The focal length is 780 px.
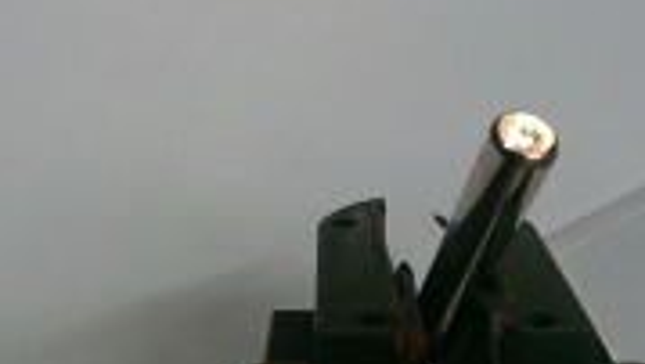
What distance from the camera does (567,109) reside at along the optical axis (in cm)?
17.8

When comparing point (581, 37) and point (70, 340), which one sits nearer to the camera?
point (70, 340)

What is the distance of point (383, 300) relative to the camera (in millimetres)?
84

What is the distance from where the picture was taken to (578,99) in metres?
0.181

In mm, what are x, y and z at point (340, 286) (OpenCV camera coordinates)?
(2, 12, 87)

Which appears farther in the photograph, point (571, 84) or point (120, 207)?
point (571, 84)

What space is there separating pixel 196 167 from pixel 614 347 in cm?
8.3

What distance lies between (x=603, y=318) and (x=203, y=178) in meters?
0.079

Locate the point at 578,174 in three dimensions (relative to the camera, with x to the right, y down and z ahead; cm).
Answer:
(5.4, -0.1, 16.5)

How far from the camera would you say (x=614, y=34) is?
0.200 m

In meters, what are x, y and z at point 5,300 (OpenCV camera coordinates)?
(-0.050, 0.019, 0.124)

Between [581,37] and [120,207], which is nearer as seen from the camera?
[120,207]

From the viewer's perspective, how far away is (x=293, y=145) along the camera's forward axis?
0.156 meters

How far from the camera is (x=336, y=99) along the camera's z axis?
16.7 centimetres

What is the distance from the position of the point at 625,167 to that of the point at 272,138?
77mm

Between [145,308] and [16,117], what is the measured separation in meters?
0.048

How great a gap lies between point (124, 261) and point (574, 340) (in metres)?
0.082

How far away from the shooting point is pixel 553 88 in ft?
0.597

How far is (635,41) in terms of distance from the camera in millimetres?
200

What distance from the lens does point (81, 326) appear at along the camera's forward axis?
12.4 cm
